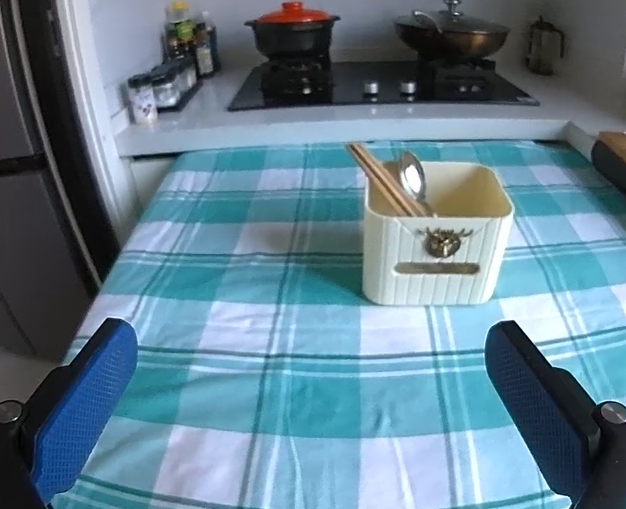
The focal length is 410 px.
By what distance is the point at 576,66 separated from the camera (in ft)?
3.212

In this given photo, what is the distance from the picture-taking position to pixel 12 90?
2.235 ft

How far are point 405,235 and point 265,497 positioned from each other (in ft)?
0.930

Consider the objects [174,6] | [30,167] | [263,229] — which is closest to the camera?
[263,229]

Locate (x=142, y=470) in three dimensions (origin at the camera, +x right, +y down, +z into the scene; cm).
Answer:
(-15.4, 20.4, 32.4)

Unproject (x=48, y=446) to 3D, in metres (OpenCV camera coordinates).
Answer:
(-0.053, 0.041, 0.065)

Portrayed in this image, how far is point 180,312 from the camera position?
0.488m

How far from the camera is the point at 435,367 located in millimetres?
409

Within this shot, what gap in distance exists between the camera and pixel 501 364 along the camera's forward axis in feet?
0.340

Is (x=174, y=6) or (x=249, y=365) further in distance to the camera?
(x=174, y=6)

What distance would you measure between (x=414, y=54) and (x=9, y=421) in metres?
1.423

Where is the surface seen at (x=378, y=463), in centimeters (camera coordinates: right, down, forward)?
(5.7, 18.6, 33.1)

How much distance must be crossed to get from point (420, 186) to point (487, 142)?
1.365 ft

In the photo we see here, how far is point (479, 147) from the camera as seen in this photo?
0.790 m

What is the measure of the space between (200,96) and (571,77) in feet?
3.644

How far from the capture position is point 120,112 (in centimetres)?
83.8

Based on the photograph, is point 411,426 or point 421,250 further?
point 421,250

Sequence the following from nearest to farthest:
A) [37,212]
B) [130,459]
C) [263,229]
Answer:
[130,459], [263,229], [37,212]

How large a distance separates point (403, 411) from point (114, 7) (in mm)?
967

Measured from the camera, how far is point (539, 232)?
0.569 m

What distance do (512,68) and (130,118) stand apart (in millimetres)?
1166

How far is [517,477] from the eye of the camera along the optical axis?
0.299 meters

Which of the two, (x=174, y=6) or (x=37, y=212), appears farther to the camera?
(x=174, y=6)
